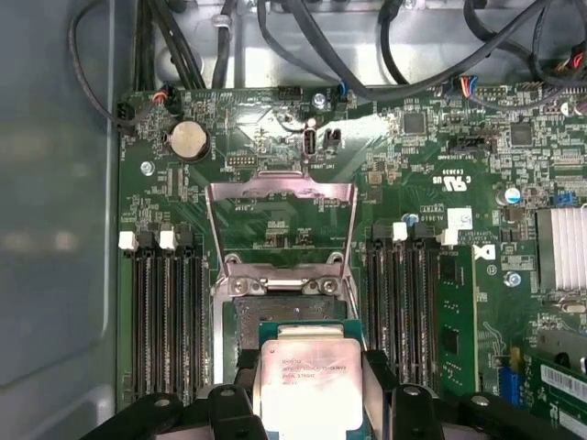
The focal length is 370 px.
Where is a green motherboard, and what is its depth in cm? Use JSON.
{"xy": [453, 298], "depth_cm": 17.1}
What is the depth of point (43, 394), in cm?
14.2
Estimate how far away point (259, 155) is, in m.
0.198
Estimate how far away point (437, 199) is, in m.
0.195
